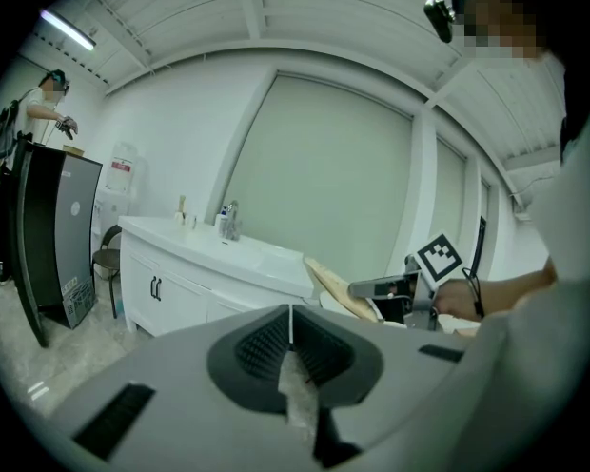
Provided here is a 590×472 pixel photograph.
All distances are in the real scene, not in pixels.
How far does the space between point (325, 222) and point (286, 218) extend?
316 millimetres

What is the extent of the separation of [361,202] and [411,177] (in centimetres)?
62.7

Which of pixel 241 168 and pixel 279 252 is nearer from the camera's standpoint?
pixel 279 252

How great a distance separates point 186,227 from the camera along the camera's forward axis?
857mm

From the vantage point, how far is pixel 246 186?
111.2cm

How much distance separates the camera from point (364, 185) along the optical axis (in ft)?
3.723

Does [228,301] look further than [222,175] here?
No

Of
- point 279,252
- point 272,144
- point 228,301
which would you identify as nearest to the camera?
point 228,301

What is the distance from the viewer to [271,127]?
3.566 feet

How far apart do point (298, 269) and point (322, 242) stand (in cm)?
48.5

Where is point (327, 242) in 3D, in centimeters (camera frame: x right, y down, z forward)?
(26.8, 5.1, 115.4)

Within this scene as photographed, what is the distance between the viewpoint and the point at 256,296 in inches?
20.34

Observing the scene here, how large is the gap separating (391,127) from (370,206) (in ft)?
3.069

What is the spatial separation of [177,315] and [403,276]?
0.859 m

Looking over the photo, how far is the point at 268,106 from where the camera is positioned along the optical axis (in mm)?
1072

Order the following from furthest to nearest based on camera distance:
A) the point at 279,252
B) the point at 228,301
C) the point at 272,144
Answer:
the point at 272,144, the point at 279,252, the point at 228,301

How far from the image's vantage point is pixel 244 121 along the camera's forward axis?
0.967 metres

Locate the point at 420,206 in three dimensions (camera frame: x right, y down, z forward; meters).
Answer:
(1.064, -0.246, 0.986)

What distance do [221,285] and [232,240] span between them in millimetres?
476

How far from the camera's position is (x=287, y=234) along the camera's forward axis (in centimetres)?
114.2

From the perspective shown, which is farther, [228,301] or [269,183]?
[269,183]

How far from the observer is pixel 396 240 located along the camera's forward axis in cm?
116.9

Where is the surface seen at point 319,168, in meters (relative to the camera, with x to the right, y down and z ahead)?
(0.202, -0.558, 1.118)
